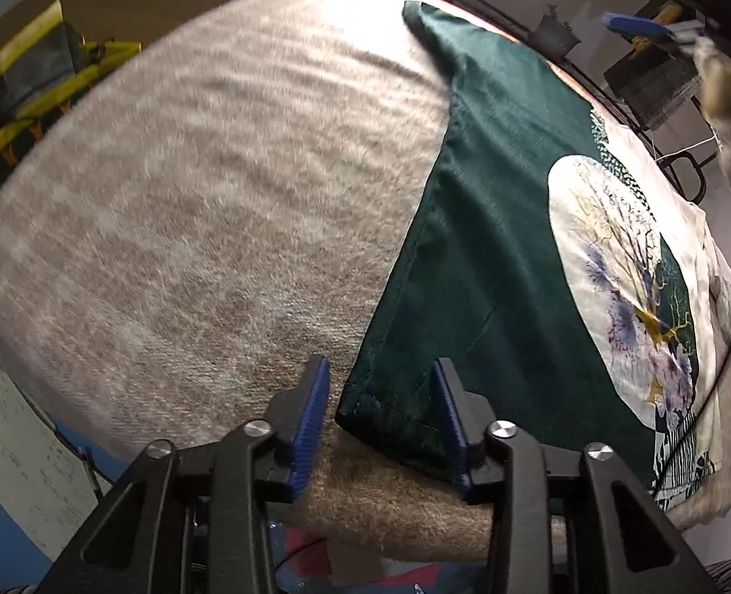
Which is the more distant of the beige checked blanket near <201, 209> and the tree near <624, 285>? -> The tree.
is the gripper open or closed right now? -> open
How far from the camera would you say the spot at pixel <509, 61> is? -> 0.308 metres.
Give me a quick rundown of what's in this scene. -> A dark green cloth item with a white oval tree print is lying on a surface covered in a beige-brown checked fabric. Two black gripper fingers with blue pads are at the bottom, around the near corner of the cloth. There's a yellow and dark item at the top left and some dark clutter at the top right.
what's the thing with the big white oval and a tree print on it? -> a dark green piece of fabric, likely a garment
